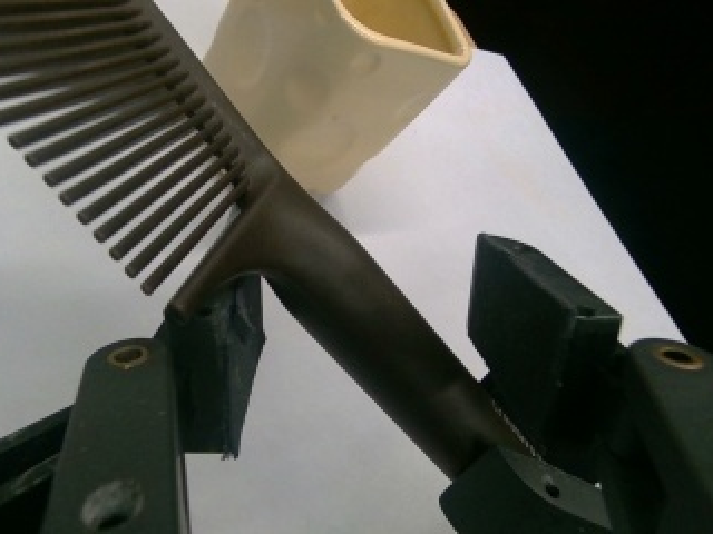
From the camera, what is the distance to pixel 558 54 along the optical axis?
3.804ft

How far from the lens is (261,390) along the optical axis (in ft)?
0.669

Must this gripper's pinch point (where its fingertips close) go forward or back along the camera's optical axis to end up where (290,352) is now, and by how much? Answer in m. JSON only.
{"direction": "forward", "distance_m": 0.109}

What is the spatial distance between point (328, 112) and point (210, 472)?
14.7cm

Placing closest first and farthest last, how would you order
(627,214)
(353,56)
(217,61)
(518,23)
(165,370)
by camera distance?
(165,370) < (353,56) < (217,61) < (627,214) < (518,23)

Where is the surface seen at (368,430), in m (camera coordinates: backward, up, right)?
(-0.228, -0.077, 0.005)

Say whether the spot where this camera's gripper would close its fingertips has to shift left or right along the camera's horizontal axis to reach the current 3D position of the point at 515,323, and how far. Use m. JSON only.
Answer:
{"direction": "right", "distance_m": 0.028}

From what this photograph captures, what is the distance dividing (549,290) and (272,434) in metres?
0.149

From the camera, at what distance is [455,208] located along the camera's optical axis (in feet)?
1.183

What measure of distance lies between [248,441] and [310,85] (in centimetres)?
14.3

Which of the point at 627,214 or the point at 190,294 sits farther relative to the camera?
the point at 627,214

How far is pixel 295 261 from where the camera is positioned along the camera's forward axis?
0.077 m

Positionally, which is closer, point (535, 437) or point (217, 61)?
point (535, 437)

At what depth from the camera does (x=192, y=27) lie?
281mm

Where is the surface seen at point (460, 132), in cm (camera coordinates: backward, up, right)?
(-41.8, 11.5, 8.7)

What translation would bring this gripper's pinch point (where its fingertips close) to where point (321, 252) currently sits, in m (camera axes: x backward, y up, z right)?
(0.029, 0.009, -0.007)

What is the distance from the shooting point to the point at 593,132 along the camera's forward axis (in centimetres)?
112.3

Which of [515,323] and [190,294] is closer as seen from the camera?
[190,294]

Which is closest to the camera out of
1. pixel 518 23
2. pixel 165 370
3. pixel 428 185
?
pixel 165 370

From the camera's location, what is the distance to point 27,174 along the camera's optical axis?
0.183 meters

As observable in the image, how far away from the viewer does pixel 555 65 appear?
1169mm

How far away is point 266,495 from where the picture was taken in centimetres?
18.6

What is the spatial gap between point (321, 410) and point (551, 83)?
3.882 feet

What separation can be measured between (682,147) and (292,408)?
1084 millimetres

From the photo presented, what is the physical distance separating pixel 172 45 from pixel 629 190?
46.72 inches

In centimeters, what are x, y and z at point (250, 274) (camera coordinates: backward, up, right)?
(-8.1, -0.1, -1.8)

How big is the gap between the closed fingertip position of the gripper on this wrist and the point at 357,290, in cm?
2.3
